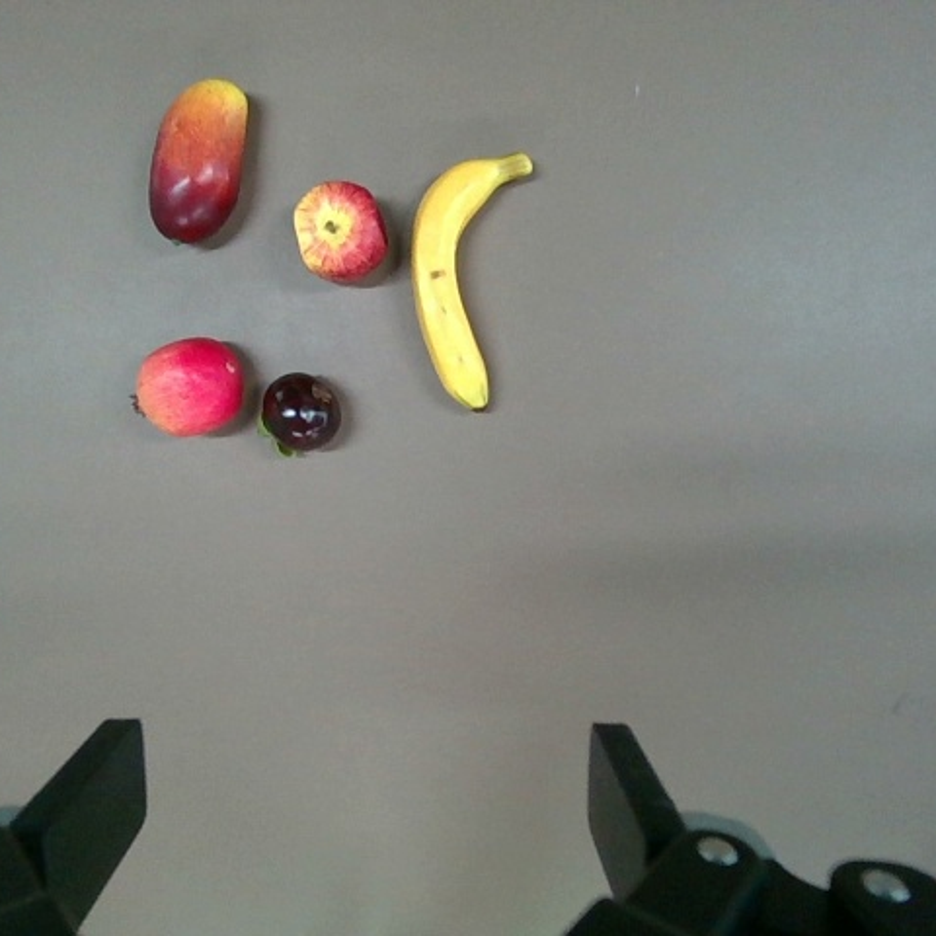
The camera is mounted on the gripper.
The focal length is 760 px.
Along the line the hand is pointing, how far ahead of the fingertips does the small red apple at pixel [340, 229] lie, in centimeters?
39.0 centimeters
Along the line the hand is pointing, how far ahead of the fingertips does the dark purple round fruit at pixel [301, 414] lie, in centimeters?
41.0 centimeters
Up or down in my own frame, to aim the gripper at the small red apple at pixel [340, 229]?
up
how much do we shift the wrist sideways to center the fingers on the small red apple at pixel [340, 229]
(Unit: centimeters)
left by 4.2 centimeters
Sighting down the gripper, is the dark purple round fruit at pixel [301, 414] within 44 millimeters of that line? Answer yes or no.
no
